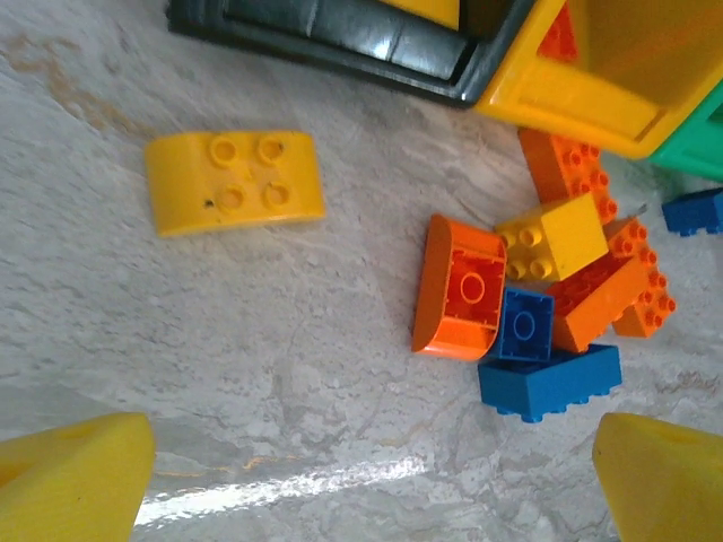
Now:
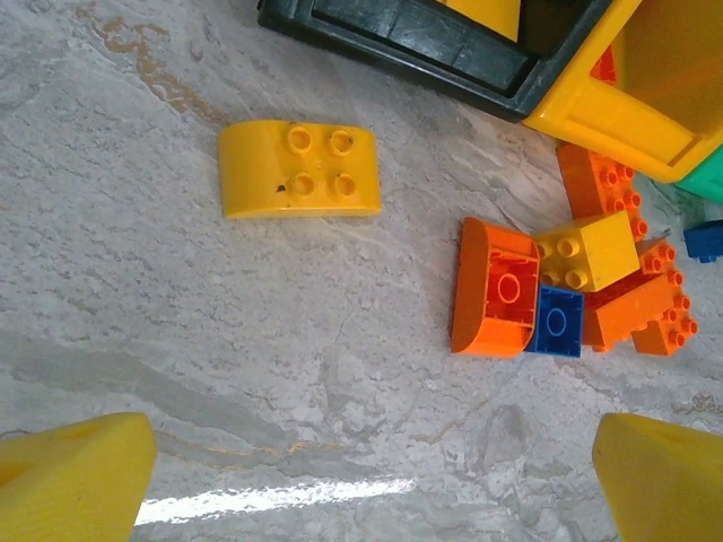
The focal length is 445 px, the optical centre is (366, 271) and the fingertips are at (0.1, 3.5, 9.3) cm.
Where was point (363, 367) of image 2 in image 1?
[319, 376]
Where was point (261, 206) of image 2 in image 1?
[191, 222]
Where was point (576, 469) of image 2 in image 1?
[556, 458]
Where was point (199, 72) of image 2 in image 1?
[118, 86]
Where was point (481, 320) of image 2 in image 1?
[441, 318]
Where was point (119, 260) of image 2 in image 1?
[45, 290]
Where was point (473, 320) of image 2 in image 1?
[433, 318]
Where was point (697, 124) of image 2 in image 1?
[662, 97]
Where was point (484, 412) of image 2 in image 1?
[453, 411]
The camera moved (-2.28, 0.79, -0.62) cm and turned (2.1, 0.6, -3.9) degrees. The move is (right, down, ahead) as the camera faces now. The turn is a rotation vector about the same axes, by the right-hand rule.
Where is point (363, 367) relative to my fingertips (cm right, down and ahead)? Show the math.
Match in image 1: (319, 376)
Lens distortion: small
With the camera's turn undone = (319, 376) rotated by (-2.1, -0.6, 3.9) degrees = (306, 390)
Disparity in x = 306 - 363 = -57 px
Pixels from centre = 306 - 366 = -60 px
Depth = (focal length * move right - pixels from centre * move ahead) / disparity = (445 * (-2.28) - (-60) * (-0.62)) / (-57) = (-1014.6 - 37.2) / (-57) = -1051.8 / (-57) = 18.5 cm
Right of the camera = (x - centre x) * depth / focal length = (363 - 366) * 18.5 / 445 = -0.1 cm
Down from the camera = (y - centre y) * depth / focal length = (367 - 271) * 18.5 / 445 = 4.0 cm
From the fingertips = (right, down, depth) - fingertips = (-0.1, 4.0, 18.5) - (0.1, 3.5, 9.3) = (-0.2, 0.5, 9.2) cm
Would closing now pinch that exact spot? no
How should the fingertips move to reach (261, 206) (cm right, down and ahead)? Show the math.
Match in image 1: (191, 222)
Lens distortion: small
With the camera's turn undone = (191, 222) rotated by (-2.1, -0.6, 3.9) degrees = (189, 226)
Disparity in x = 189 - 261 = -72 px
Pixels from centre = 189 - 366 = -177 px
Depth = (focal length * move right - pixels from centre * move ahead) / disparity = (445 * (-2.28) - (-177) * (-0.62)) / (-72) = (-1014.6 - 109.74) / (-72) = -1124.34 / (-72) = 15.6 cm
Right of the camera = (x - centre x) * depth / focal length = (261 - 366) * 15.6 / 445 = -3.7 cm
Down from the camera = (y - centre y) * depth / focal length = (206 - 271) * 15.6 / 445 = -2.3 cm
From the fingertips = (right, down, depth) - fingertips = (-3.7, -2.3, 15.6) - (0.1, 3.5, 9.3) = (-3.8, -5.8, 6.3) cm
Would closing now pinch that exact spot? no
